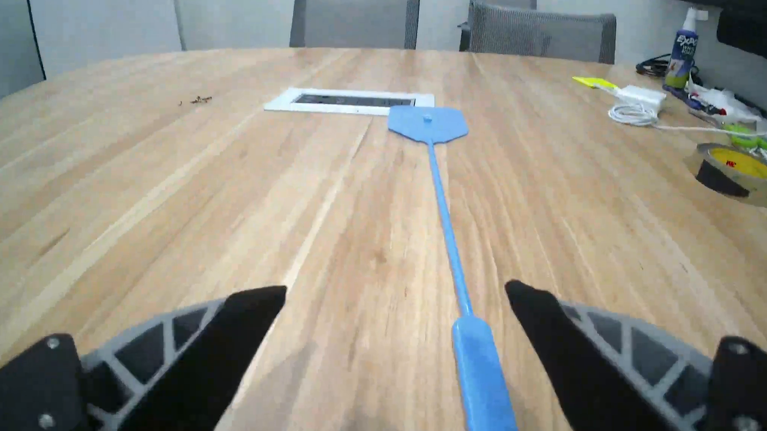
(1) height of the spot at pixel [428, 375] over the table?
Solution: 0.0 cm
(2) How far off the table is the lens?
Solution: 16.5 cm
